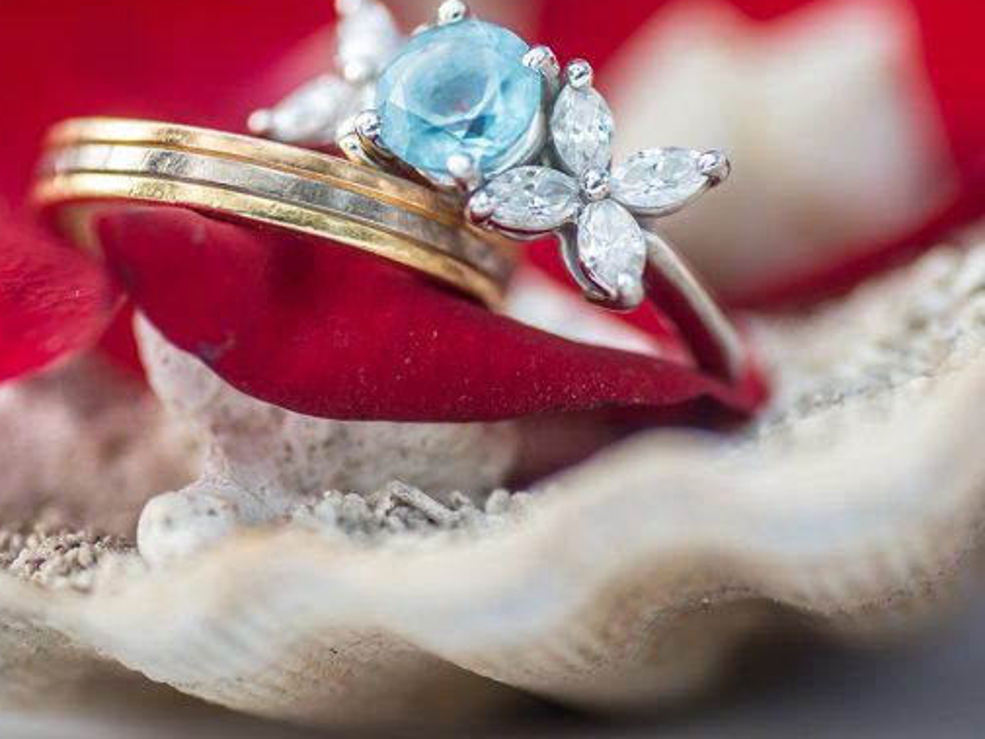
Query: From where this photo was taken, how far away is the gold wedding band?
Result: Estimated at 3.7in.
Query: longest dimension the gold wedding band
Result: I'd say 0.8in.
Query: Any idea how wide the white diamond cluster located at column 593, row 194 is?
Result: roughly 0.4in
